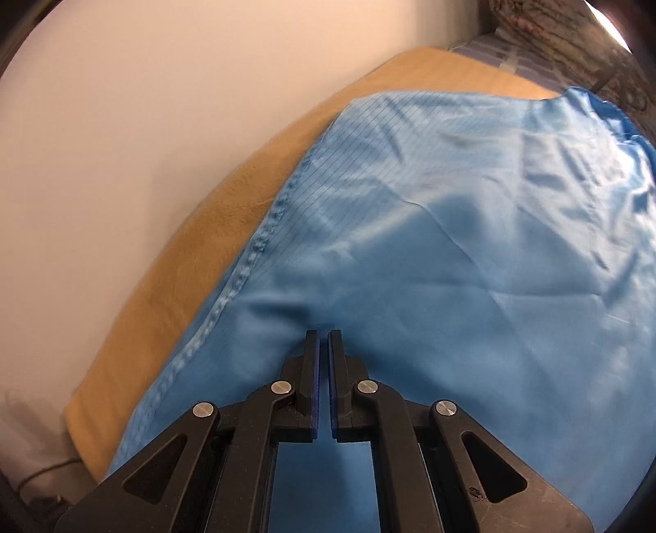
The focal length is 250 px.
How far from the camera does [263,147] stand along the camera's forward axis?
19.8cm

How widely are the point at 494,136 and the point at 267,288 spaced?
0.673 feet

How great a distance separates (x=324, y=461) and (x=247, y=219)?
15.1 cm

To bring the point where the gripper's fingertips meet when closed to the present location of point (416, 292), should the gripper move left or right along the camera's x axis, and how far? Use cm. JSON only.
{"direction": "right", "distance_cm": 4.0}

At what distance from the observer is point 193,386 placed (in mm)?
114

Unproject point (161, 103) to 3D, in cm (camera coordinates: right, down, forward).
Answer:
(-10.6, -11.2, 10.9)

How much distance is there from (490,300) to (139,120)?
0.734 feet

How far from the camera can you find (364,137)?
0.478 feet

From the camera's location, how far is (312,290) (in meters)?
0.118

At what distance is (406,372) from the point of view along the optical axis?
0.099 metres

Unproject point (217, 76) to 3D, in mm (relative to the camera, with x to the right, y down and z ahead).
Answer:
(-78, -145, 126)

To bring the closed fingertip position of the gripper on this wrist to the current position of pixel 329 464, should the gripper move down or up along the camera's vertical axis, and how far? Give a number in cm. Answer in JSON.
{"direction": "down", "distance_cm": 4.6}

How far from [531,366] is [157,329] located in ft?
0.740

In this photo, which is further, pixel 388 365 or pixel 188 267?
pixel 188 267

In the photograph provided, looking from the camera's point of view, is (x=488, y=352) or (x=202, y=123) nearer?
(x=488, y=352)

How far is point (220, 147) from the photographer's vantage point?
0.168 metres

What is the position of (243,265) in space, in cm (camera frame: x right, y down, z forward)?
(-4.4, -0.6, 13.2)

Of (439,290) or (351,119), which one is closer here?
(439,290)

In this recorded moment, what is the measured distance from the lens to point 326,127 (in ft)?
0.639

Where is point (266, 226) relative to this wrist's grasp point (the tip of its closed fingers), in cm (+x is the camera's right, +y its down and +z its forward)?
(-3.3, -6.4, 0.7)

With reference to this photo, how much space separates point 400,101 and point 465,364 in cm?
19.4

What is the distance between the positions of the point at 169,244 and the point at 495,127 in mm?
288

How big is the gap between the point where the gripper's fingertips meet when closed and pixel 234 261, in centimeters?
7.0

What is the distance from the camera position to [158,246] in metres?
0.165

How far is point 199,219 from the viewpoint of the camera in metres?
0.175
